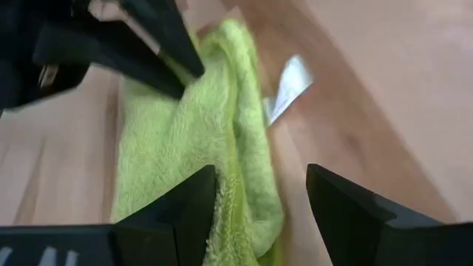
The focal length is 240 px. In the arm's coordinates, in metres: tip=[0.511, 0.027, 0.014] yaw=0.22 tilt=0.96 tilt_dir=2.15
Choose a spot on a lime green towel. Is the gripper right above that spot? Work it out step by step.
Lime green towel: at (197, 131)
Spot straight below the gripper: (268, 178)
Offset right in the image ≈ -0.034 m
Offset up in the image ≈ 0.028 m
Image right, in the arm's axes = (cos(yaw), sin(yaw)) = (cos(0.22), sin(0.22)) = (0.976, 0.218)
Image up, in the arm's axes = (-sin(yaw), cos(yaw)) = (-0.218, 0.976)
Move = offset right × image right + offset up × image up = -0.034 × (0.976, 0.218) + 0.028 × (-0.218, 0.976) = (-0.039, 0.020) m
New position = tip + move = (0.511, 0.027) + (-0.039, 0.020) = (0.472, 0.047) m
Length of the move = √((-0.039)² + 0.020²) = 0.044 m
Lined up (within 0.02 m)? 0.044 ≥ 0.02, so no
